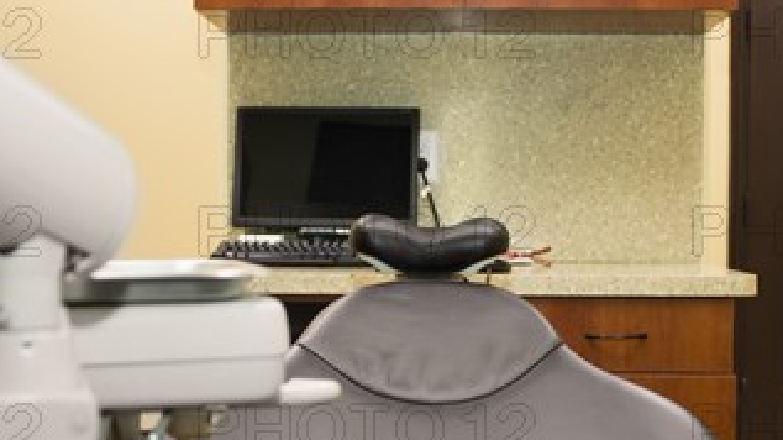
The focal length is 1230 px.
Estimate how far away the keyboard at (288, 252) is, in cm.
263.7
